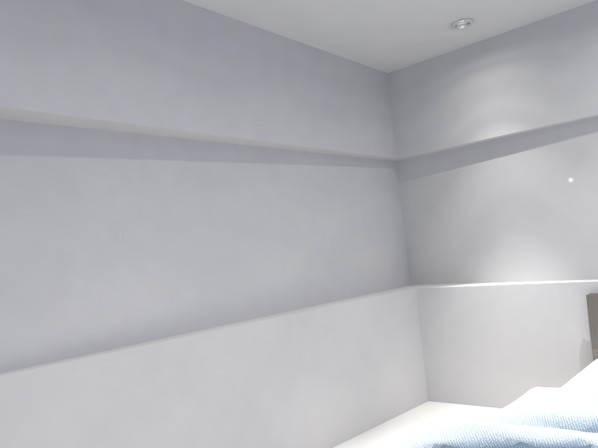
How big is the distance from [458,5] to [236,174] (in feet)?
5.84

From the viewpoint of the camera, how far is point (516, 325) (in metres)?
3.72

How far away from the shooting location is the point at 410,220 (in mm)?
4514

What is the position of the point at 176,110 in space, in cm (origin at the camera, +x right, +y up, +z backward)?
(-66, 61, -279)

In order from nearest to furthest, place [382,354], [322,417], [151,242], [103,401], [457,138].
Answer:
[103,401] → [151,242] → [322,417] → [382,354] → [457,138]

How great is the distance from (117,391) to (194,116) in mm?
1474

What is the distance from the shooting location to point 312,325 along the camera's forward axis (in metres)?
3.35

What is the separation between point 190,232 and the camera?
294 centimetres

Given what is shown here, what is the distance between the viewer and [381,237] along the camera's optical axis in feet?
14.1

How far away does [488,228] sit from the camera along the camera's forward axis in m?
4.04

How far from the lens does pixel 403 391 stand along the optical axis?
3.92 m

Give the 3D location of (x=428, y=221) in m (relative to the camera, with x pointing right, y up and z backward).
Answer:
(1.10, 0.02, -4.40)

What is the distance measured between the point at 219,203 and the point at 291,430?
4.72 feet

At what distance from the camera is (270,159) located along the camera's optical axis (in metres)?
3.47

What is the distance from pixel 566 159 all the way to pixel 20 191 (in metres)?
3.41

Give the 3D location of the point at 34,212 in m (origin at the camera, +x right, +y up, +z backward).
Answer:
(-1.20, 0.05, -2.35)

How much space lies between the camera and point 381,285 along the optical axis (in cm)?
422

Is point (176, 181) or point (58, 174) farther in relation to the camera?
point (176, 181)

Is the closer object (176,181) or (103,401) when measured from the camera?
(103,401)

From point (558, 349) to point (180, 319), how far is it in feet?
8.40

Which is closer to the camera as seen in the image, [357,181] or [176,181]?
[176,181]

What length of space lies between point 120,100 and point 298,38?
1506mm

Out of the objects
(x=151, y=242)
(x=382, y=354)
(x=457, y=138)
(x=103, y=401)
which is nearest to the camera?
(x=103, y=401)
